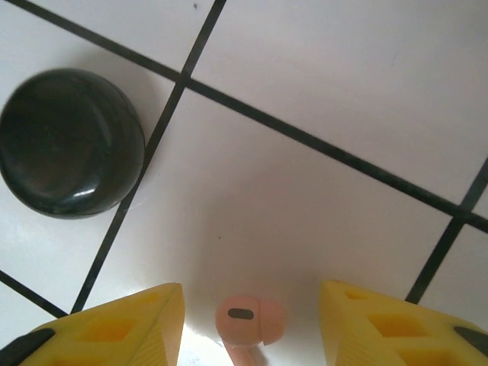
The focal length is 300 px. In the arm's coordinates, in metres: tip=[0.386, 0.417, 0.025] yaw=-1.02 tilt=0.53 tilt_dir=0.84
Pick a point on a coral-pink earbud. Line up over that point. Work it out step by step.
Coral-pink earbud: at (248, 320)
Spot straight below the gripper: (252, 292)
Gap right in the image ≈ -0.001 m
Gap up in the image ≈ -0.007 m
Image right, in the arm's axes = (cos(yaw), sin(yaw)) = (cos(-1.02), sin(-1.02)) = (0.523, -0.852)
Image up, in the arm's axes = (-sin(yaw), cos(yaw)) = (0.852, 0.523)
Move = gap right × image right + gap up × image up = -0.001 × (0.523, -0.852) + (-0.007) × (0.852, 0.523) = (-0.006, -0.003) m
Goal = tip + move = (0.386, 0.417) + (-0.006, -0.003) = (0.380, 0.414) m
Distance to move = √((-0.006)² + (-0.003)²) = 0.007 m
Lined up before the move (within 0.02 m)? 0.007 < 0.02, so yes
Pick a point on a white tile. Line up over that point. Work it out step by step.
White tile: at (383, 78)
Spot straight below the gripper: (252, 292)
Gap right in the image ≈ 0.044 m
Gap up in the image ≈ 0.067 m
Image right, in the arm's axes = (cos(yaw), sin(yaw)) = (cos(-1.02), sin(-1.02)) = (0.523, -0.852)
Image up, in the arm's axes = (-sin(yaw), cos(yaw)) = (0.852, 0.523)
Move = gap right × image right + gap up × image up = 0.044 × (0.523, -0.852) + 0.067 × (0.852, 0.523) = (0.080, -0.002) m
Goal = tip + move = (0.386, 0.417) + (0.080, -0.002) = (0.466, 0.415) m
Distance to move = √(0.080² + (-0.002)²) = 0.080 m
Lined up before the move (within 0.02 m)? 0.080 ≥ 0.02, so no
